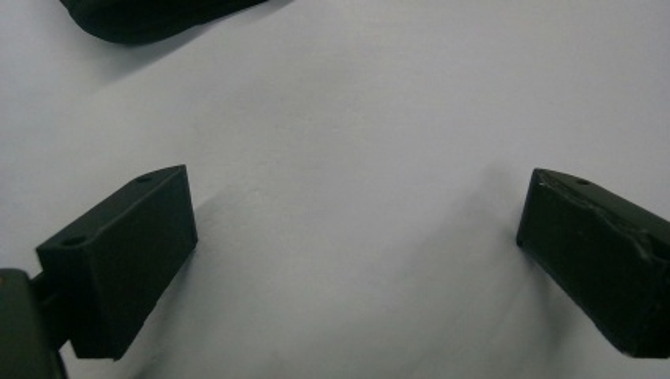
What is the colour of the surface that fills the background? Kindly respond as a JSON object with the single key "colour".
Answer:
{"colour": "light grey"}
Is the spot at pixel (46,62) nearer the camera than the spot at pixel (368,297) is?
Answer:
No
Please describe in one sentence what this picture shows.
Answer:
Two dark gripper fingers are held apart over a plain, pale grey surface, with part of a dark, rounded object visible at the upper left edge.
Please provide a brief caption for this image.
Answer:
Open gripper above a plain surface
